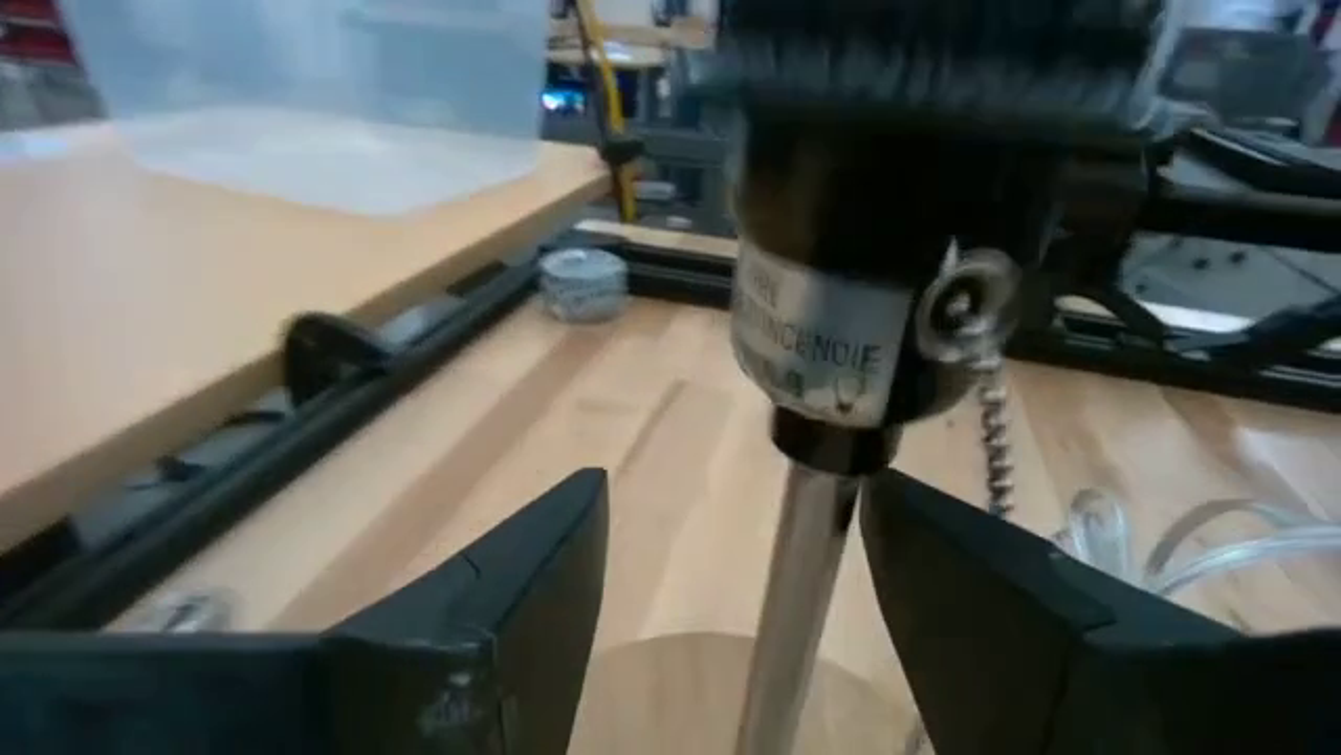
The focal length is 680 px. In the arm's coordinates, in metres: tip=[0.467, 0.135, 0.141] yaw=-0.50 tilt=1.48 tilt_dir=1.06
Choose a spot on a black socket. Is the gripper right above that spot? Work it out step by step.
Black socket: at (922, 273)
Going straight down, the gripper lands at: (738, 501)
Error right in the picture: about 0.017 m
Error up in the picture: about -0.012 m, ignoring height (the point only appears above the landing spot because of the viewpoint)
Picture right, in the arm's axes = (cos(yaw), sin(yaw)) = (cos(-0.50), sin(-0.50)) = (0.878, -0.479)
Picture up, in the arm's axes = (-sin(yaw), cos(yaw)) = (0.479, 0.878)
Move = error right * picture right + error up * picture up = 0.017 * (0.878, -0.479) + (-0.012) * (0.479, 0.878) = (0.009, -0.019) m
Goal = tip + move = (0.467, 0.135) + (0.009, -0.019) = (0.476, 0.116) m
Length of the move = sqrt(0.009^2 + (-0.019)^2) = 0.021 m
Lined up (within 0.02 m)? 0.021 >= 0.02, so no
